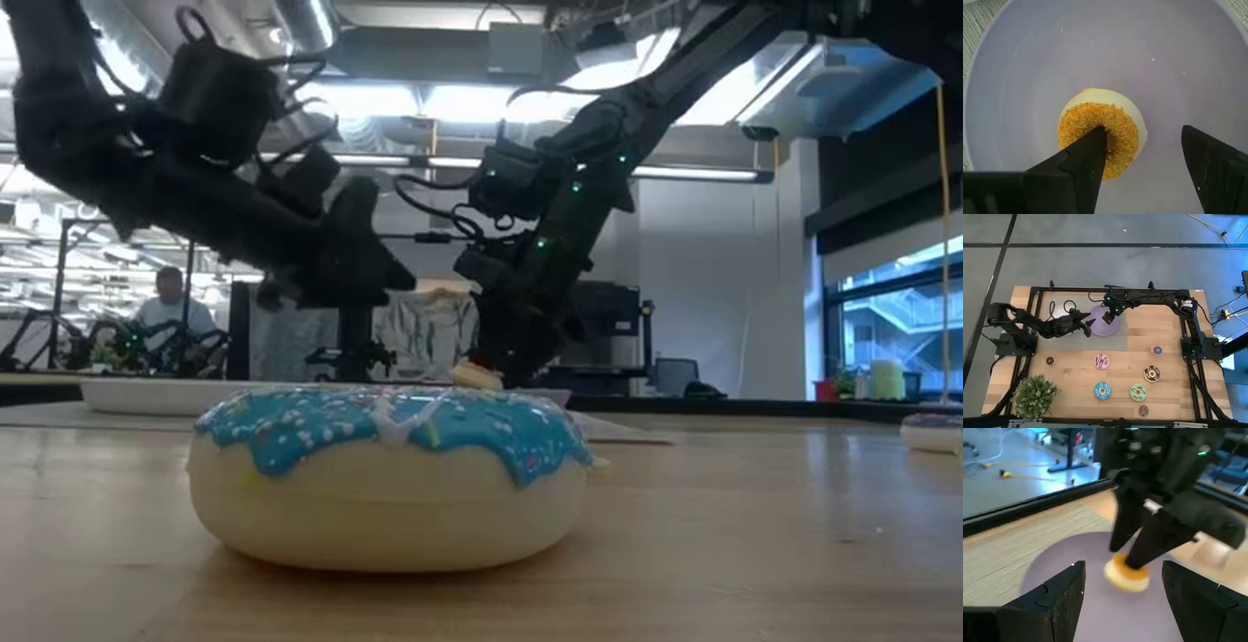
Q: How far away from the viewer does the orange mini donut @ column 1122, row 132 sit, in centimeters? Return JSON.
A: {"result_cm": 10.1}
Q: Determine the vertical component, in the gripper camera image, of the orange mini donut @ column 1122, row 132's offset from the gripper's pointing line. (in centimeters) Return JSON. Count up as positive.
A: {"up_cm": 0.8}
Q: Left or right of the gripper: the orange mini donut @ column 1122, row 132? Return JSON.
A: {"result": "left"}
